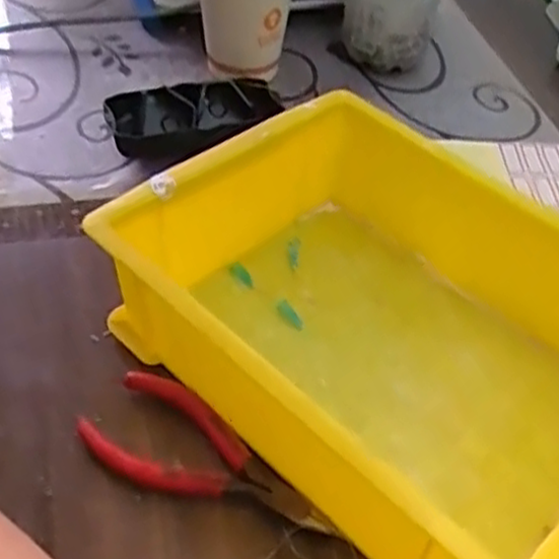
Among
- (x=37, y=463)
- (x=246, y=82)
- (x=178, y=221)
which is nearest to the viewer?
(x=37, y=463)

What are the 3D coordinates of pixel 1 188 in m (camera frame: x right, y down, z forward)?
(-0.171, -0.056, 0.474)

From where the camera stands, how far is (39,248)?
441 millimetres

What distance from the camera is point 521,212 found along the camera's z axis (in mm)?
413

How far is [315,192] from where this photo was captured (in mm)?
439

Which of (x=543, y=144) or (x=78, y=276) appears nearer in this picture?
(x=78, y=276)

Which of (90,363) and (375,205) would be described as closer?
(90,363)

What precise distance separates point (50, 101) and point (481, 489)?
39.5 centimetres

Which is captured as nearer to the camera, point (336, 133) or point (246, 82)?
point (336, 133)

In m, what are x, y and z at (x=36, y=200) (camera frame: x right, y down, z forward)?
(-0.148, -0.048, 0.467)

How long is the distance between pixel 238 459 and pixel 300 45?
15.17 inches

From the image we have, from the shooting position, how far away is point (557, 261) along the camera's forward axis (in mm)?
403

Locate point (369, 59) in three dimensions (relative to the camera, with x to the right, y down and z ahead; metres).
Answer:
(0.068, -0.165, 0.571)

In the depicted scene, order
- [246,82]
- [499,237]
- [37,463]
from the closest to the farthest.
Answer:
[37,463], [499,237], [246,82]

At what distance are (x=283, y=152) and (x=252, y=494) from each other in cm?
17.6

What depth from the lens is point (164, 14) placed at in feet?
1.99

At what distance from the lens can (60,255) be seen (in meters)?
0.44

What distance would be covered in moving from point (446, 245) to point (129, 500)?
0.732 feet

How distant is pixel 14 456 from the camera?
1.118 ft

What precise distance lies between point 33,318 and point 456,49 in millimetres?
389

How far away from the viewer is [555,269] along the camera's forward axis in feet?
1.33

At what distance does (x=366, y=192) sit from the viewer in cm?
44.1

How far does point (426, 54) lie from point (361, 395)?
327mm
